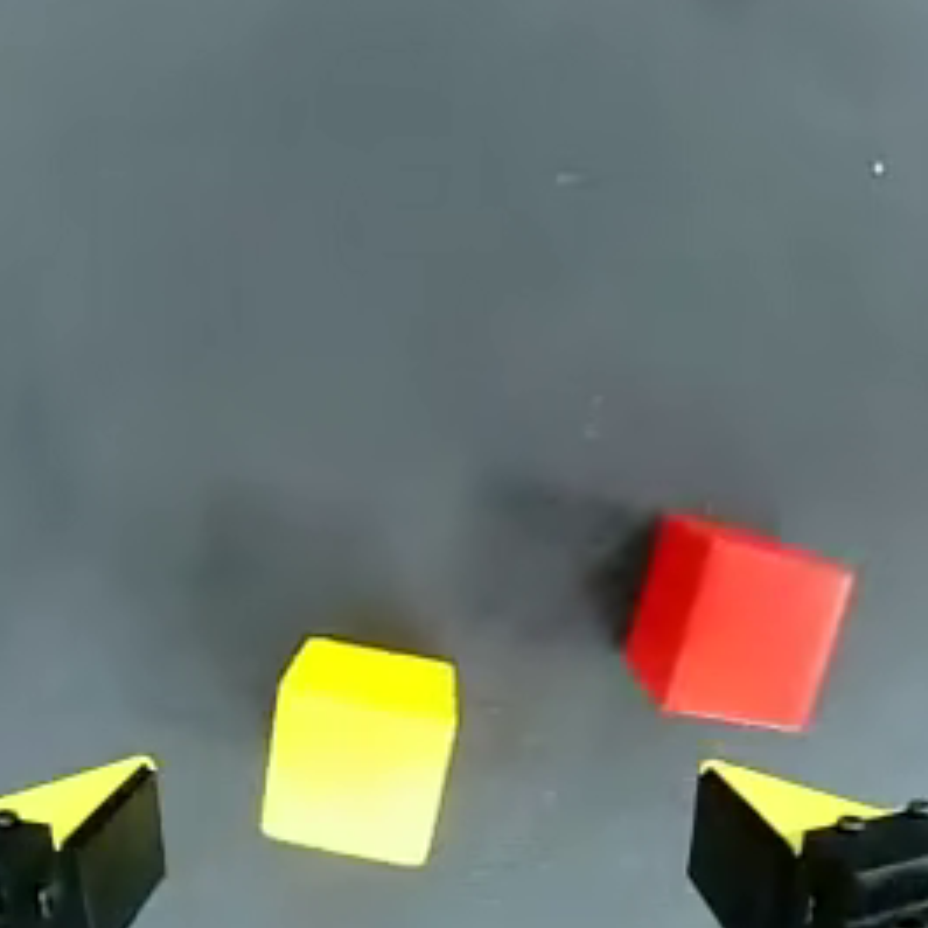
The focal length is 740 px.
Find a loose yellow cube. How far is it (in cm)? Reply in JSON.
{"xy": [358, 751], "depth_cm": 11.7}
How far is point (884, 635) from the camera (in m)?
0.144
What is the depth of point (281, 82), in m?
0.132
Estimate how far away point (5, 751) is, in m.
0.153
